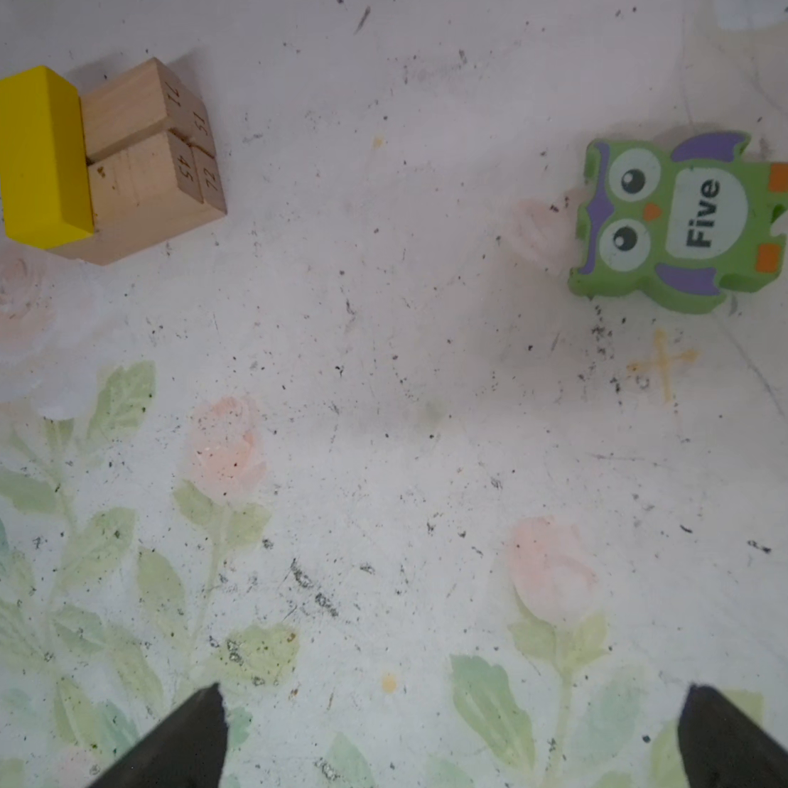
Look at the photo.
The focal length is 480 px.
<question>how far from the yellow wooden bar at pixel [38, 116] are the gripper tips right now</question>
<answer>Approx. 25.9 cm</answer>
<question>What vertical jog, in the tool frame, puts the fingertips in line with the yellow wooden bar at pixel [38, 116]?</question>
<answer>Up by 11.0 cm</answer>
